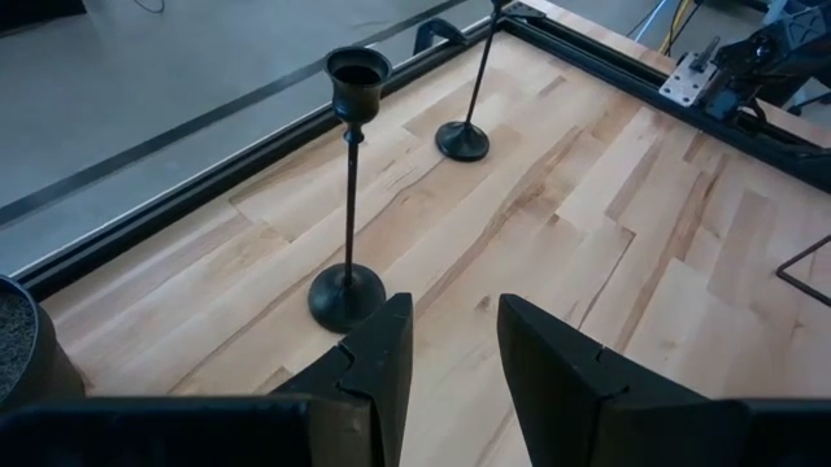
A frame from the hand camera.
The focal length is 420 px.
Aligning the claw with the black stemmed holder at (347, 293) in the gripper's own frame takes 7.3 centimetres left and 11.2 centimetres down.
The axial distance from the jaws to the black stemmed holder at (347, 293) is 23.0 centimetres.
